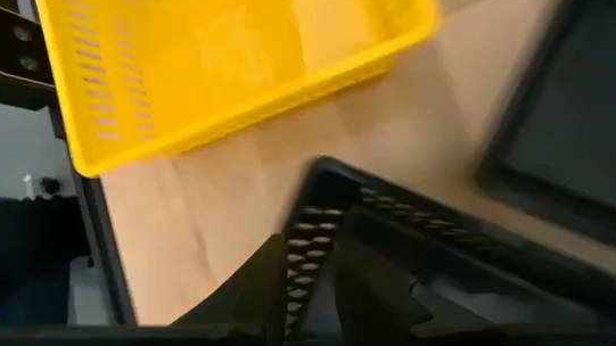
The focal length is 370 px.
- What translation, sideways and vertical only, points the jaws at the basket near (188, 55)? Reply in plain English.
- Move 6 cm to the left and 5 cm up.
- camera to the basket near (188, 55) distance pls
Reply in plain English.
- 21 cm from the camera.
